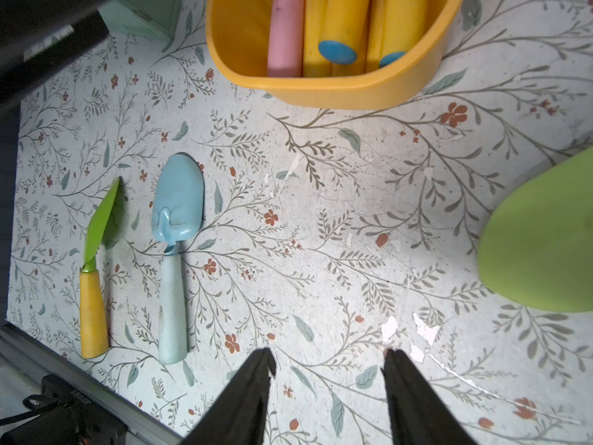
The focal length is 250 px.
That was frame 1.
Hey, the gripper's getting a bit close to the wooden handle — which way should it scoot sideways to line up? Left.
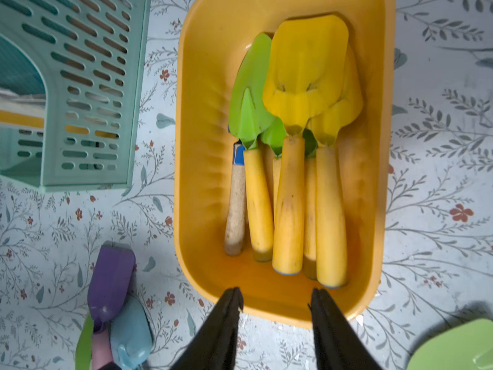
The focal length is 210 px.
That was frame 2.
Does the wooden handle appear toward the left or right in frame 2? Right.
